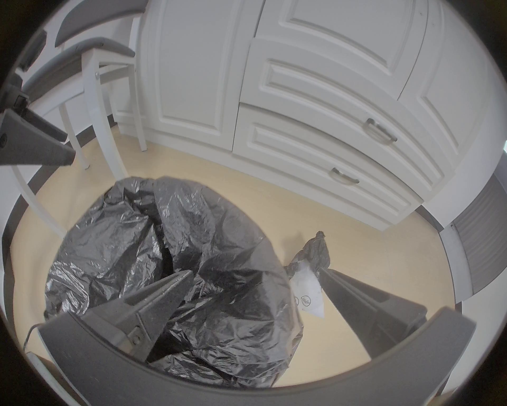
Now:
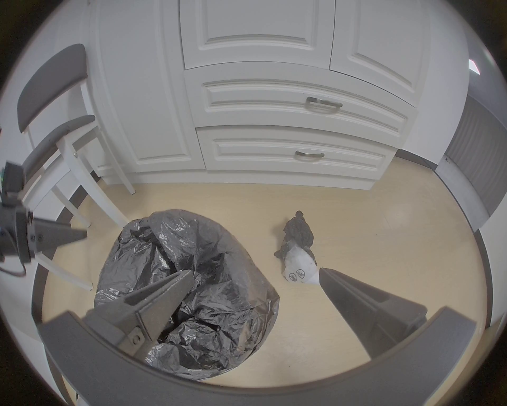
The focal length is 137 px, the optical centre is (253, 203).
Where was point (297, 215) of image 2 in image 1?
[318, 235]
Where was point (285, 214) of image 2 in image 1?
[299, 229]
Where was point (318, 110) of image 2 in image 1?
[373, 135]
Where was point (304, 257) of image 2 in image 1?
[313, 284]
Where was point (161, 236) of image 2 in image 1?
[165, 213]
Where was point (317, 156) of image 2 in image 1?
[351, 180]
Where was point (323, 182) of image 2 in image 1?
[345, 208]
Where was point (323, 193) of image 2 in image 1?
[341, 219]
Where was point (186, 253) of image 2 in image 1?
[193, 248]
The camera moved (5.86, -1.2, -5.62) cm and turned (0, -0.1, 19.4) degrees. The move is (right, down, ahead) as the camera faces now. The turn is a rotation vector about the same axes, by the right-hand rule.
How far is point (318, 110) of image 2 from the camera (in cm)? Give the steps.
In image 1: (373, 135)
Lens distortion: too large to triangulate
Estimated depth ≈ 33.3 cm
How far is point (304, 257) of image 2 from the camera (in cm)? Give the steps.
In image 1: (313, 284)
Lens distortion: too large to triangulate
Estimated depth ≈ 32.0 cm
